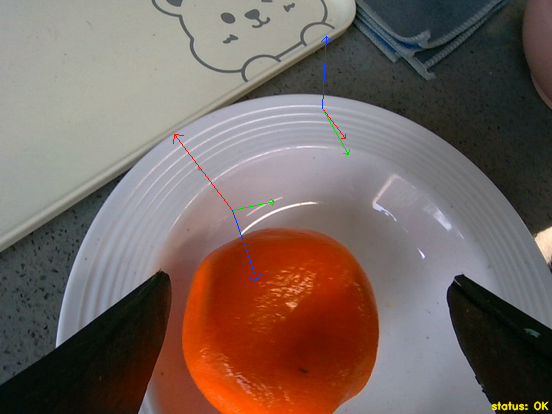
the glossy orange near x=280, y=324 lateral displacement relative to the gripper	0.7cm to the left.
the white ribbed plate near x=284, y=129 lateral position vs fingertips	0.4cm to the left.
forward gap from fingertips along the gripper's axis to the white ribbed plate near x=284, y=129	9.1cm.
